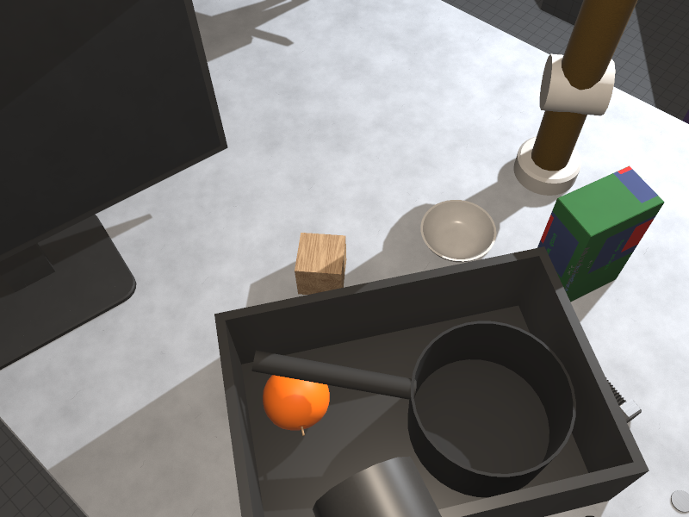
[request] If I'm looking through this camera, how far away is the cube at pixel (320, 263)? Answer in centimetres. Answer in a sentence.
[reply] The depth is 83.0 centimeters.
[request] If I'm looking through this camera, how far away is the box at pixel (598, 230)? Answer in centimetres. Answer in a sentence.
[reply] The depth is 71.6 centimeters.
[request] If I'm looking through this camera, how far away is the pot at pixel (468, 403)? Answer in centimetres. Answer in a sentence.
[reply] The depth is 78.2 centimeters.
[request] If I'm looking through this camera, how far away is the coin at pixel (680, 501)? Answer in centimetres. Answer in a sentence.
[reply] The depth is 72.3 centimeters.
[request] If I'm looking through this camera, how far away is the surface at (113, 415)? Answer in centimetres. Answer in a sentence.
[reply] The depth is 78.9 centimeters.
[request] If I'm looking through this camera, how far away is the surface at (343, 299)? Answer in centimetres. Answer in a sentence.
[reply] The depth is 74.0 centimeters.
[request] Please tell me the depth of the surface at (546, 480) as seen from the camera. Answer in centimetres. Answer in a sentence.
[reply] The surface at (546, 480) sits about 73.7 centimeters away.
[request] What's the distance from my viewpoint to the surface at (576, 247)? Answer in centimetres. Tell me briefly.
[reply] Estimated at 74.5 centimeters.
